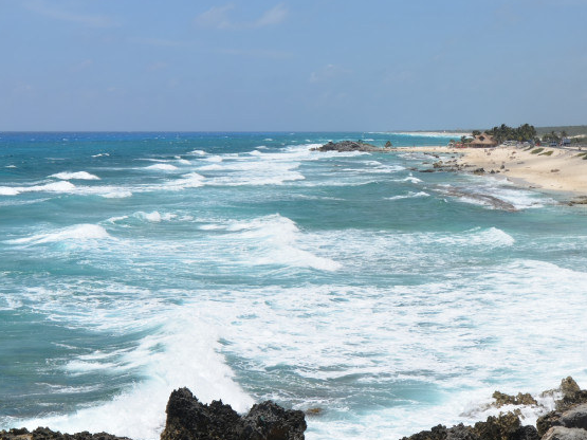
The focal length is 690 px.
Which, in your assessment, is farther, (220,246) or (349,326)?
(220,246)

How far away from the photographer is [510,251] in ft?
99.2

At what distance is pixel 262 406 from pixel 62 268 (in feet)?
58.7

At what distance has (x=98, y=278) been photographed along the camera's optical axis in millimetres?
25472

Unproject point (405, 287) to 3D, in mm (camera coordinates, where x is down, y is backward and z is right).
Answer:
(2315, -23804, 3884)

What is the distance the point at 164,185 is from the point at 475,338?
49698mm

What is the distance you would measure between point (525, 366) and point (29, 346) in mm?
12222

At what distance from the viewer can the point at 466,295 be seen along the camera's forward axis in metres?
22.5

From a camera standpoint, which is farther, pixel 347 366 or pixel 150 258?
pixel 150 258

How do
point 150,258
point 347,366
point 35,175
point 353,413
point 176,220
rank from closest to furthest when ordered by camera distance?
point 353,413 → point 347,366 → point 150,258 → point 176,220 → point 35,175

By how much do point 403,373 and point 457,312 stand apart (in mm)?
5245

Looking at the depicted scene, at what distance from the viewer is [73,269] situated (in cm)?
2697

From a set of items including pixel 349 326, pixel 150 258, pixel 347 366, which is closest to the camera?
pixel 347 366

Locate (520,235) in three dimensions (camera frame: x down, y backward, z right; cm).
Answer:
(79, -3475, 1159)

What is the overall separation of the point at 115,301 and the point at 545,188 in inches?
1892

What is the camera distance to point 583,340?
17584mm

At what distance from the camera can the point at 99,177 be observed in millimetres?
75673

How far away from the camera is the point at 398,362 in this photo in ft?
54.4

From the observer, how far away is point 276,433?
442 inches

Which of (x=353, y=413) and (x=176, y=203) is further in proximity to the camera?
(x=176, y=203)

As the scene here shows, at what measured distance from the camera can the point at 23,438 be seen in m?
9.95

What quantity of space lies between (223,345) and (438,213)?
28.5 meters

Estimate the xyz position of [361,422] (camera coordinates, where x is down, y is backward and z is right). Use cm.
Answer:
(386, -1330, 130)
